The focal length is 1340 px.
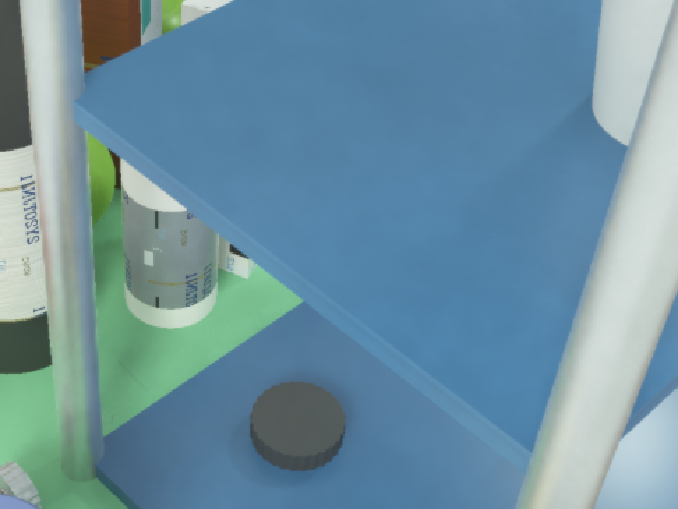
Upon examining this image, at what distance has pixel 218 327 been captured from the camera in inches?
28.39

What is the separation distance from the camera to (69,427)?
0.613m

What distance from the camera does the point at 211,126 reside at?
479 mm

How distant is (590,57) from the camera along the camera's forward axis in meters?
0.529

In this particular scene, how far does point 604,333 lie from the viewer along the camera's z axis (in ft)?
1.072

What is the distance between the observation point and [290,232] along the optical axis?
44.4 centimetres

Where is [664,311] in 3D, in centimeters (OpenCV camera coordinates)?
(7.7, 1.4, 32.2)

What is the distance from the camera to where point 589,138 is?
0.493 metres

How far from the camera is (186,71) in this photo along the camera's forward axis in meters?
0.501

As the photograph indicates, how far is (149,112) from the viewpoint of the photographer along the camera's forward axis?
48.2 centimetres
